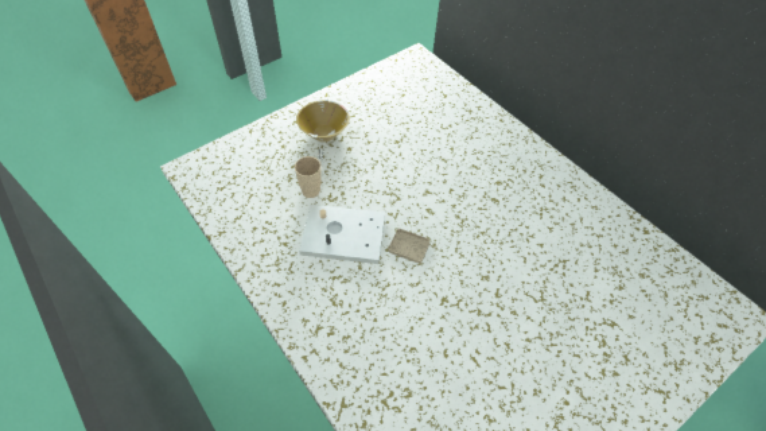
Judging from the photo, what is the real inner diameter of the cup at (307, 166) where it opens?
~1.9 inches
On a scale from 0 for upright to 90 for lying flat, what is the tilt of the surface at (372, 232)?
~90°
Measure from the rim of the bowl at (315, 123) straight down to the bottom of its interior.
~1.8 inches
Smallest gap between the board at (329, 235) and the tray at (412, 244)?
~0.6 inches
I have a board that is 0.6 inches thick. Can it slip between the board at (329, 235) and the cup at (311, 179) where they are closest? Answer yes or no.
yes
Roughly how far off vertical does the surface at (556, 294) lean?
~90°
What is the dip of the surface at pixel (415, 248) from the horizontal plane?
~1°
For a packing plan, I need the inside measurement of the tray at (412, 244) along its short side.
~2.0 inches
